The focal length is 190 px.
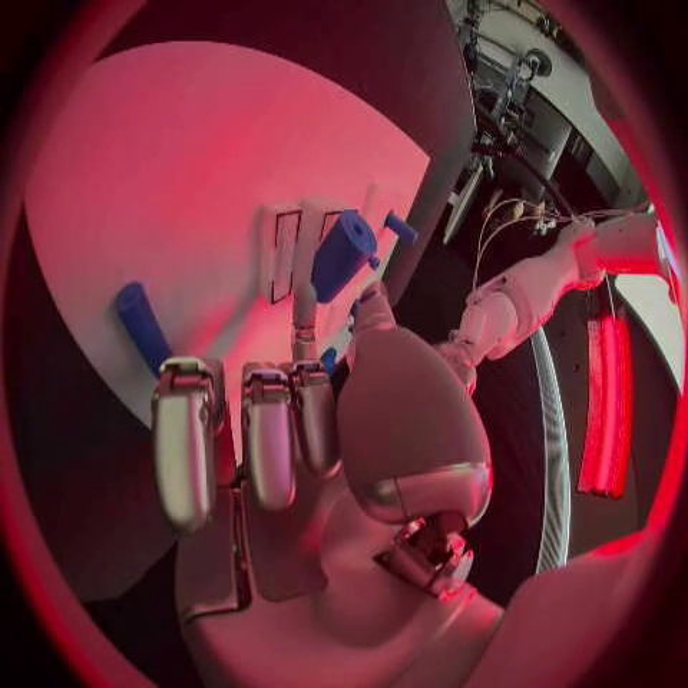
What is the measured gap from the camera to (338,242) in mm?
124

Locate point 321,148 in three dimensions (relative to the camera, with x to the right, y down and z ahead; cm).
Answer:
(-1.1, -10.2, 10.2)

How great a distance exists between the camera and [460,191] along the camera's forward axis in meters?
1.174

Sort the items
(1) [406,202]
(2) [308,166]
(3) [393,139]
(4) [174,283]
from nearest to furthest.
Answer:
(4) [174,283] → (2) [308,166] → (3) [393,139] → (1) [406,202]

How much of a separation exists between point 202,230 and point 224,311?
0.050 m

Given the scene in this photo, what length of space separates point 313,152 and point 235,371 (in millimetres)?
153

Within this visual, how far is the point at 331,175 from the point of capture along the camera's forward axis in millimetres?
122

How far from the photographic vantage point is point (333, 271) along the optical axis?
138mm

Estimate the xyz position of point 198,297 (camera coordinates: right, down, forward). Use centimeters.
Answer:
(-8.2, -2.1, 9.4)

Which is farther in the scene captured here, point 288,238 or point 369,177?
point 369,177

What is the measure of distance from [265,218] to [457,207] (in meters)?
1.705

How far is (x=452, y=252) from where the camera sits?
5.156 ft

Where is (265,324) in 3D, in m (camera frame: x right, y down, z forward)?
(-0.064, -0.013, 0.162)

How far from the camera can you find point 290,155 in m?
0.090

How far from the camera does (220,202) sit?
3.01 inches

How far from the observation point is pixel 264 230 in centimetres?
10.5

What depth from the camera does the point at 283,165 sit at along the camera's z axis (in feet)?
0.298

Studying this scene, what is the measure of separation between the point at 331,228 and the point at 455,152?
0.426m

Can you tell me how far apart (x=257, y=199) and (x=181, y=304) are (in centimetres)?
6.4

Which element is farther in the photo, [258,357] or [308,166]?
[258,357]

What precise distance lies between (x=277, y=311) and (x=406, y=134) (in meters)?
0.203

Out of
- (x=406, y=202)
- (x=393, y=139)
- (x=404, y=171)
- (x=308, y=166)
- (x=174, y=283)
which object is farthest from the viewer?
(x=406, y=202)

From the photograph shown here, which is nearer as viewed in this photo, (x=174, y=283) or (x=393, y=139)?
(x=174, y=283)
